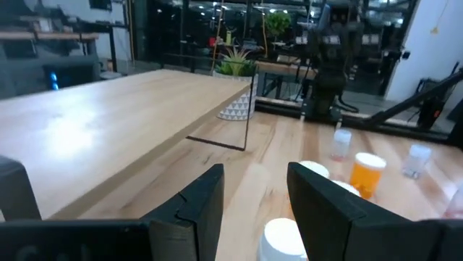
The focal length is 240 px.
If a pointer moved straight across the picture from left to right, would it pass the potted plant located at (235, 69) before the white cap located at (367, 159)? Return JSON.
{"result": "yes"}

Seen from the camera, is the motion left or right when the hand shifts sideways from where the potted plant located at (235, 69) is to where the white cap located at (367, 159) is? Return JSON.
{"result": "right"}

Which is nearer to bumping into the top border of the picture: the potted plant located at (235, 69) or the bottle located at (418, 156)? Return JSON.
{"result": "the potted plant"}

